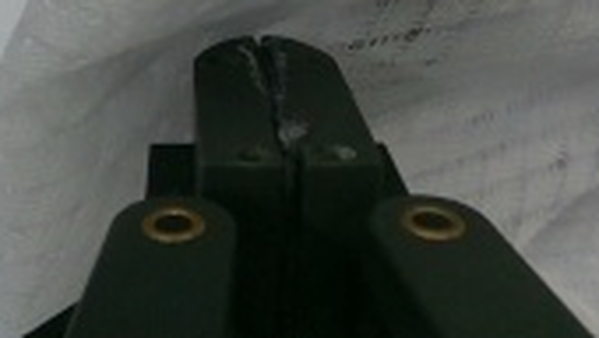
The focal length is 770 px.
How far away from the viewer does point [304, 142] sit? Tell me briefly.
Point [304, 142] sits 82 mm from the camera.

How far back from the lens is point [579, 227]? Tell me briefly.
From where the picture was taken, point [579, 227] is about 149 mm away.

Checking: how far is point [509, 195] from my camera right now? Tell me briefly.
The camera is separated from point [509, 195] by 146 mm.

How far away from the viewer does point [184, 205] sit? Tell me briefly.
Relative to the camera, point [184, 205] sits at a depth of 76 mm.

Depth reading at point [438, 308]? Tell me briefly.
The range from the camera to point [438, 308] is 65 mm.

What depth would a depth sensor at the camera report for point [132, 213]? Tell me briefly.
The camera sees point [132, 213] at a depth of 74 mm.

